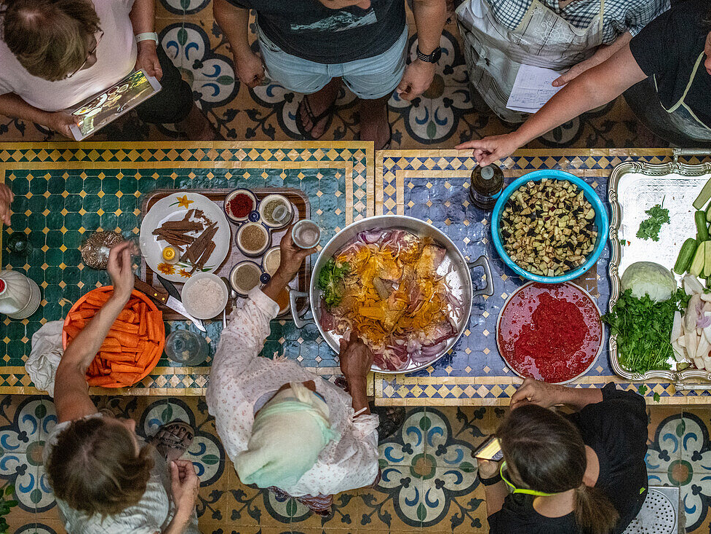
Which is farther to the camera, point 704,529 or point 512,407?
point 704,529

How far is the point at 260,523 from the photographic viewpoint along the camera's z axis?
127 inches

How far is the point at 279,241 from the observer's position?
2.54 metres

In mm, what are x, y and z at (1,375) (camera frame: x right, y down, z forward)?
(-1761, 539, 2561)

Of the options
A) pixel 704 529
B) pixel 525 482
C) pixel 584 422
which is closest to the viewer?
pixel 525 482

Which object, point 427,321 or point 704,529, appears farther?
point 704,529

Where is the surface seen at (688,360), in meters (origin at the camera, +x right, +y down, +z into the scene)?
(1.57, 0.44, 2.37)

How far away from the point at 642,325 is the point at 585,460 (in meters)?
0.76

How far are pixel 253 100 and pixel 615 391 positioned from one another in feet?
9.09

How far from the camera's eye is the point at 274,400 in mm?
1828

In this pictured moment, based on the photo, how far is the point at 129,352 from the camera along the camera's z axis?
238 cm

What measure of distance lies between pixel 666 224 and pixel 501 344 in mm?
993

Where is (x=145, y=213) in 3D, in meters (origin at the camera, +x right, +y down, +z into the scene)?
(-1.07, -0.27, 2.60)

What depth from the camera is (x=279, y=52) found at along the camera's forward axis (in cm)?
247

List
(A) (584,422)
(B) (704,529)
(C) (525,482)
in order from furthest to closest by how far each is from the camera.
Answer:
1. (B) (704,529)
2. (A) (584,422)
3. (C) (525,482)

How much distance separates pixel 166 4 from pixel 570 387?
3.52 metres

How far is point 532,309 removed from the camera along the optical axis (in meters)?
2.41

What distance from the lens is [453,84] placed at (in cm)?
340

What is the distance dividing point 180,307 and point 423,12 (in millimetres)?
1765

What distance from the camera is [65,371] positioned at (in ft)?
7.30

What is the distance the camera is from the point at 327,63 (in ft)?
8.08

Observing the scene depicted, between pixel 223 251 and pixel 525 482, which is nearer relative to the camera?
pixel 525 482

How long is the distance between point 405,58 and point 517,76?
592 millimetres
